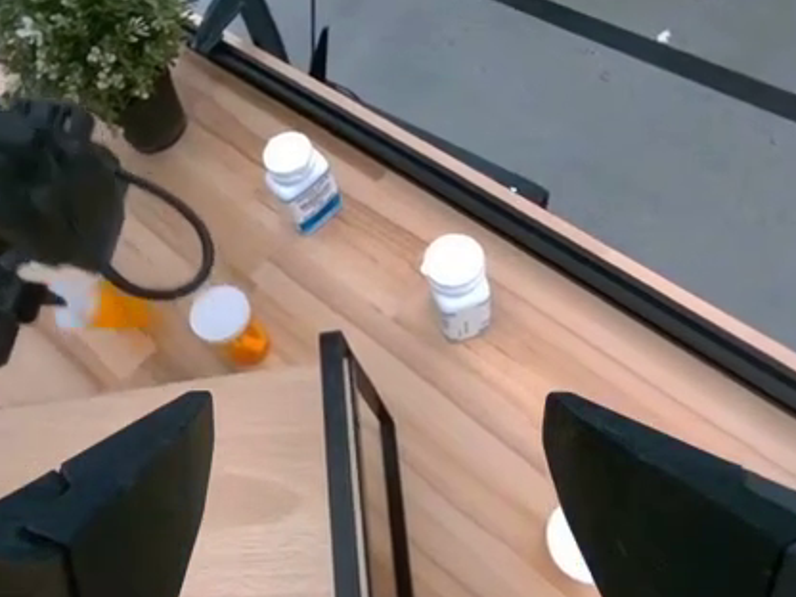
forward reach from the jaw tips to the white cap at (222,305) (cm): 33.5
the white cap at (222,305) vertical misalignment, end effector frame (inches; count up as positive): -4.1
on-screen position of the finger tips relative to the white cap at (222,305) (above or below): below
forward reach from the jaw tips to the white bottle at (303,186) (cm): 40.3
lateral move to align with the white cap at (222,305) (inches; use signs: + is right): -3.4
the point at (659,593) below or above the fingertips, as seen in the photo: below
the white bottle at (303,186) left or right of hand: left
